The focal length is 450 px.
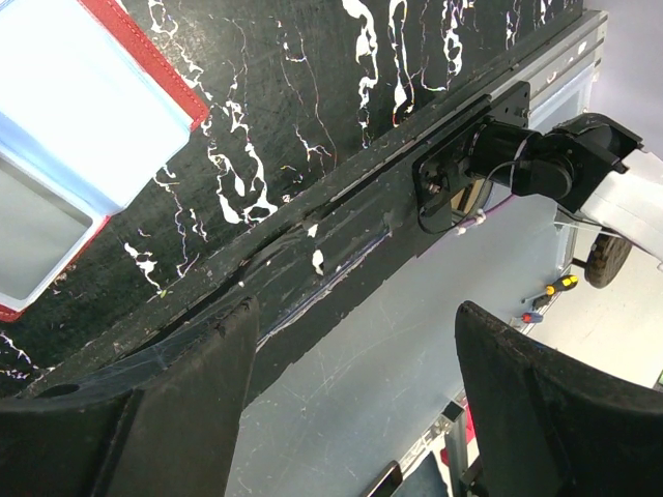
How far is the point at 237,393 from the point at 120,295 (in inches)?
7.42

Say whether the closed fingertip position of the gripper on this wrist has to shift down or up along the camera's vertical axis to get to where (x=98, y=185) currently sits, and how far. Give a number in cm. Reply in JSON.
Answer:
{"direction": "up", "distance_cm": 5.2}

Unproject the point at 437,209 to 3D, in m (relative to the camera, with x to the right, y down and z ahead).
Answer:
(0.116, -0.042, 0.480)

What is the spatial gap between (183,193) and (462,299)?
0.452m

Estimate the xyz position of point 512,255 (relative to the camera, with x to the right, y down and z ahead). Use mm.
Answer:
(285, 11, 686)

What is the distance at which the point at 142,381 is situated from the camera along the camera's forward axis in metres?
0.080

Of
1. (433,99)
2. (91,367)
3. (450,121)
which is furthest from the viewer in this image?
(450,121)

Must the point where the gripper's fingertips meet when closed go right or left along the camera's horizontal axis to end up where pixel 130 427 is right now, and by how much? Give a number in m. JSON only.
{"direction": "left", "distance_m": 0.039}

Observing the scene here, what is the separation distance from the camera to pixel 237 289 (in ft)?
1.150

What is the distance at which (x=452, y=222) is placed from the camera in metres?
0.514

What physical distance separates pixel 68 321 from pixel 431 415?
606 millimetres

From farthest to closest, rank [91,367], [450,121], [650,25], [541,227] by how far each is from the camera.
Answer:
[541,227]
[650,25]
[450,121]
[91,367]

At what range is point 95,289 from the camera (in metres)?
0.275

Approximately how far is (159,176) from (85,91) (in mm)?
61

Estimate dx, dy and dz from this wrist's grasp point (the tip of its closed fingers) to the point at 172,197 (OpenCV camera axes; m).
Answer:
(-0.106, -0.051, 0.135)

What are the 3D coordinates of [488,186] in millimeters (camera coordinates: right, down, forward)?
(193, -75, 536)

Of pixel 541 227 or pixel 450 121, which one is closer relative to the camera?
pixel 450 121

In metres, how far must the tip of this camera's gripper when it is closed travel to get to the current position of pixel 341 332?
0.319

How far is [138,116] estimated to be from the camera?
243mm

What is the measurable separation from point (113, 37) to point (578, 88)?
60.8cm

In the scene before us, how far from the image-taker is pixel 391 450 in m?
0.673

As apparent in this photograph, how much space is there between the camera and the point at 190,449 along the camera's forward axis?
0.093 metres

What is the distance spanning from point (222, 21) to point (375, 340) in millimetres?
362

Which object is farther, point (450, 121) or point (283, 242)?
point (450, 121)

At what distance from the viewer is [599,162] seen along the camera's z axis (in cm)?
36.0

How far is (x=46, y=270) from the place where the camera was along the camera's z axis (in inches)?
9.52
